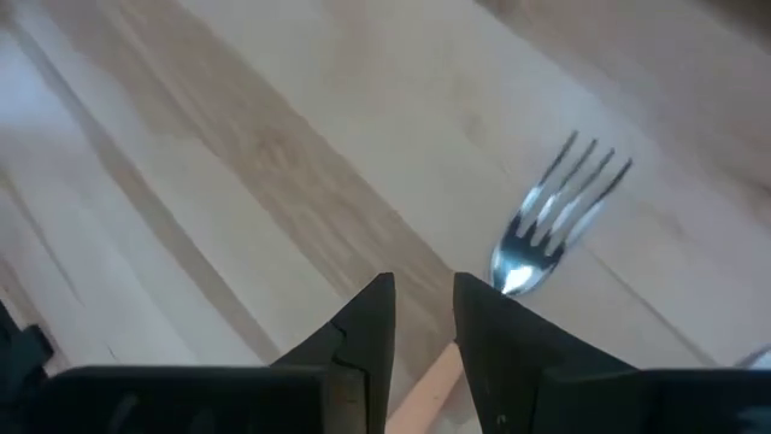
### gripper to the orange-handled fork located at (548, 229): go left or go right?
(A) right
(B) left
A

